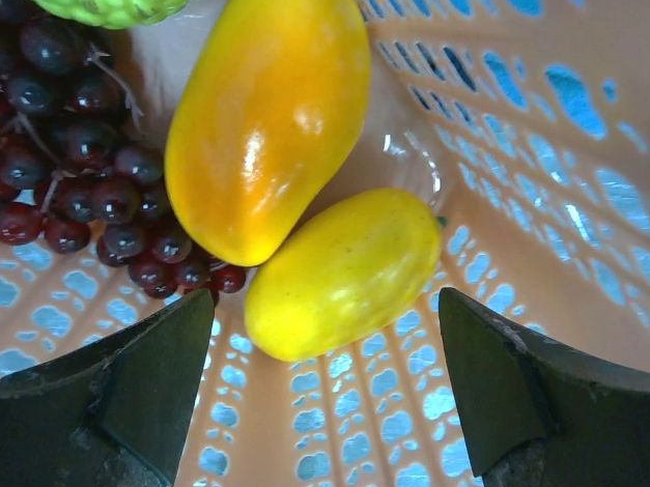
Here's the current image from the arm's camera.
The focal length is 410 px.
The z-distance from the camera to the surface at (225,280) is 20.6cm.
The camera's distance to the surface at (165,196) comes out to 17.7cm.
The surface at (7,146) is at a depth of 16.2cm.
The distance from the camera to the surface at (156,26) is 17.5cm.
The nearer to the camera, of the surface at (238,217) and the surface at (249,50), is the surface at (249,50).
